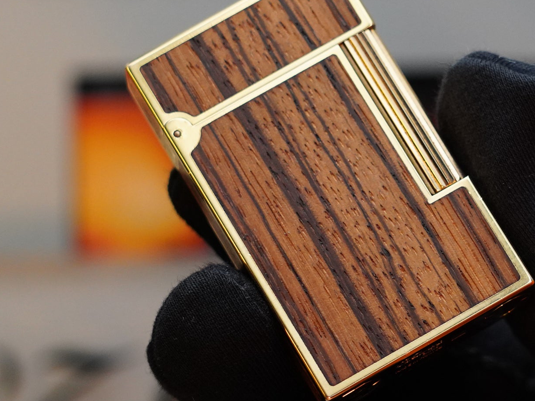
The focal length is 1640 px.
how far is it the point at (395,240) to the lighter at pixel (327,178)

1.4 centimeters.

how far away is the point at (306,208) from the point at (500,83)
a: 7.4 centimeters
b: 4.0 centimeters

b

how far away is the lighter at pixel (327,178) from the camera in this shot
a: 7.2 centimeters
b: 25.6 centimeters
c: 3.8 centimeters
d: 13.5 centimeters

b

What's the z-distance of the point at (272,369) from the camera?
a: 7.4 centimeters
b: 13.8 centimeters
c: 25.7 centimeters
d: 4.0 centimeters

c

